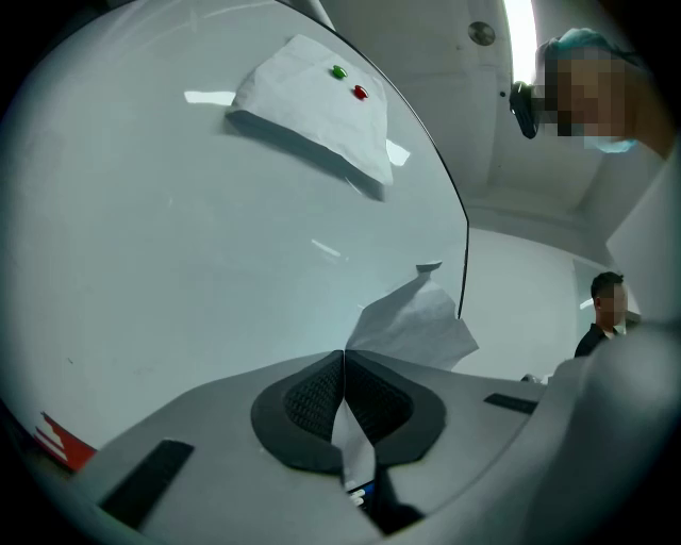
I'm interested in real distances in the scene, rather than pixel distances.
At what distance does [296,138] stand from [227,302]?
0.159 metres

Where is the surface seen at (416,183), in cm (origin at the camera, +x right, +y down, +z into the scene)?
(14.2, -16.8, 26.8)

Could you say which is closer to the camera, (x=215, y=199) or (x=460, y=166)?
(x=215, y=199)

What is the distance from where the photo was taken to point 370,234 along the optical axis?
18.5 centimetres

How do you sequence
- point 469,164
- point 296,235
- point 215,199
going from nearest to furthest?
point 215,199
point 296,235
point 469,164

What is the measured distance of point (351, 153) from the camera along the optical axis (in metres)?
0.158

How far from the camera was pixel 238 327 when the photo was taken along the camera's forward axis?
10.2cm

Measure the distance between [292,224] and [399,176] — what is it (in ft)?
0.679

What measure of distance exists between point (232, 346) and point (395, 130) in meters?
0.398

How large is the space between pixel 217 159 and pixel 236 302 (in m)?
0.111

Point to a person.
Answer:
(607, 309)

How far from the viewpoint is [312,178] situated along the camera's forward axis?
5.48 inches

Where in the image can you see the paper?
(417,319)

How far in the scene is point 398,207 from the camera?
0.733 feet

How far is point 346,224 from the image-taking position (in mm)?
163

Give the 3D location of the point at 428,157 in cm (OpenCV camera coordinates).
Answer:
(21.8, -29.1, 32.8)

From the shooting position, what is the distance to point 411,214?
0.246 meters

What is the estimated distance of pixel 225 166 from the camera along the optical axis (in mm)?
93
